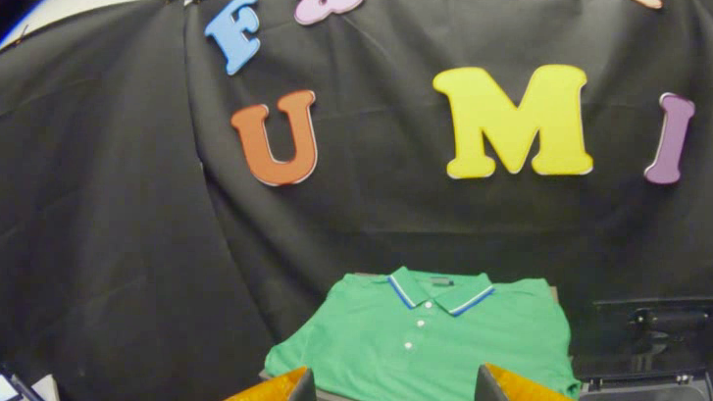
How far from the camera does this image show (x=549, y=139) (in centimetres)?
63.5

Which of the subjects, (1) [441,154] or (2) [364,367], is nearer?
(2) [364,367]

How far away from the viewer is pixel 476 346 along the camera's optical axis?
321 millimetres

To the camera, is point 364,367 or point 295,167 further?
point 295,167

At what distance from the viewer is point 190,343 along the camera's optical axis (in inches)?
34.85

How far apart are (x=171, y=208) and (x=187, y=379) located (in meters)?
0.689

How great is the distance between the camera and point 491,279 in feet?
2.715

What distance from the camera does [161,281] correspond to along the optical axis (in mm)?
853

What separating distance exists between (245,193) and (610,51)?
1175 millimetres

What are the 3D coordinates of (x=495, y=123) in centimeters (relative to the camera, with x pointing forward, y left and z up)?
(67.5, -31.6, 22.1)

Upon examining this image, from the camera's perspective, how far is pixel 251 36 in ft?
2.804

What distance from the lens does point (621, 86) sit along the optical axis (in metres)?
0.517

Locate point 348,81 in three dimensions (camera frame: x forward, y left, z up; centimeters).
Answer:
(80.0, 3.1, 37.0)

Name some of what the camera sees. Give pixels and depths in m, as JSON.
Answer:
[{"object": "green polo shirt", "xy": [426, 342], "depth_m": 0.348}]

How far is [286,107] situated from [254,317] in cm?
86.9

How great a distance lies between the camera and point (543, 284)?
42.7 cm

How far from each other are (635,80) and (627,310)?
0.642m

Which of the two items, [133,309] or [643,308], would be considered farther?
[133,309]
